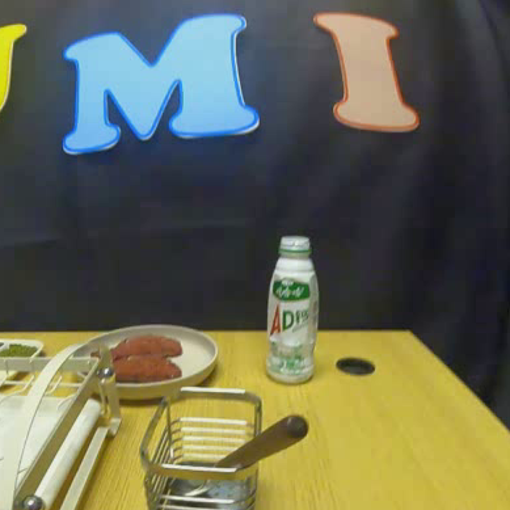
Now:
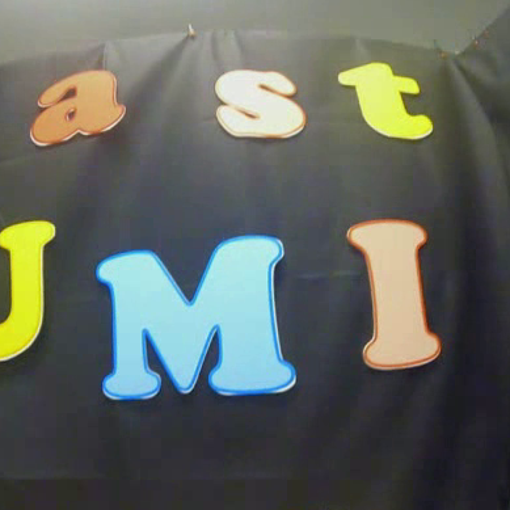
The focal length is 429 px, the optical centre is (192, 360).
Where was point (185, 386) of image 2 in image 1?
[145, 133]
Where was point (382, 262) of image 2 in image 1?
[351, 43]
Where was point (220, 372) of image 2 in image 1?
[181, 118]
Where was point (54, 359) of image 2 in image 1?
[17, 131]
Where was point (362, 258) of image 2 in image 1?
[330, 37]
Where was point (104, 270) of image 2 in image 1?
[71, 51]
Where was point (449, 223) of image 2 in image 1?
[424, 32]
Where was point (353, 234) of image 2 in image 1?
[320, 19]
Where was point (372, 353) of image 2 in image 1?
[343, 111]
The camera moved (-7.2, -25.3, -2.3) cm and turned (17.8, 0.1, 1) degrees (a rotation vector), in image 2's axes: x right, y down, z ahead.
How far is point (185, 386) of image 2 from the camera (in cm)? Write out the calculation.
Same point in image 1: (145, 133)
Lens distortion: too large to triangulate
Depth ≈ 72.8 cm
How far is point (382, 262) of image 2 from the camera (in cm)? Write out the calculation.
Same point in image 1: (351, 43)
Lens distortion: too large to triangulate
Depth ≈ 68.9 cm
